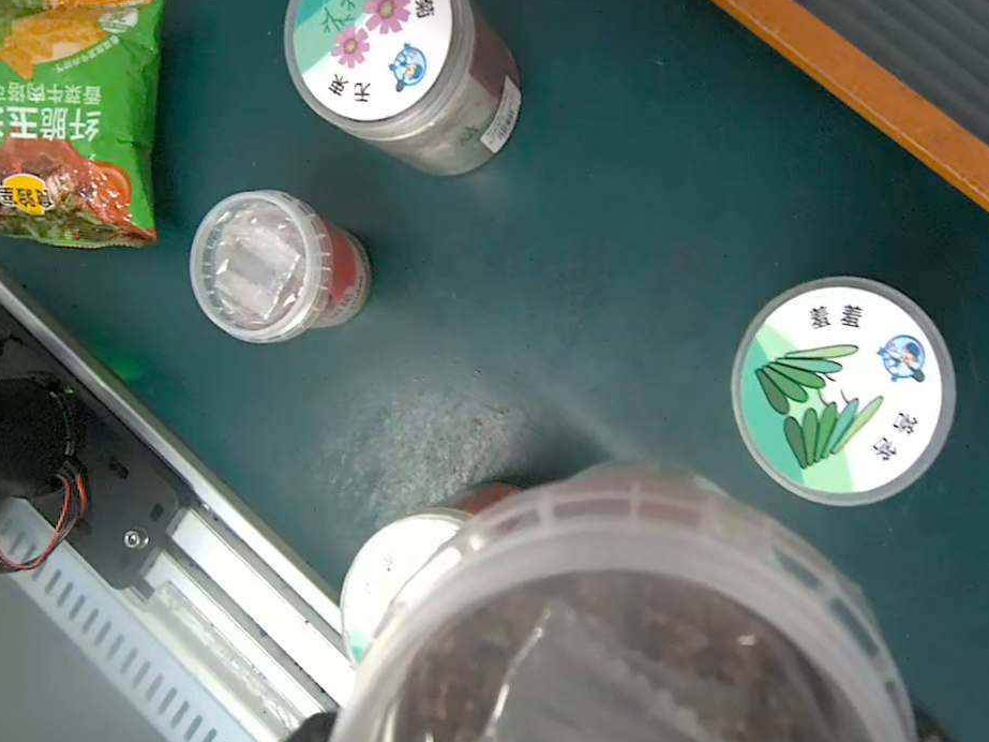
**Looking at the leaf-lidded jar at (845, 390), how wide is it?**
approx. 3.3 inches

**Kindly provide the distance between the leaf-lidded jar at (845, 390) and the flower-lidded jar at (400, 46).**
approx. 9.1 inches

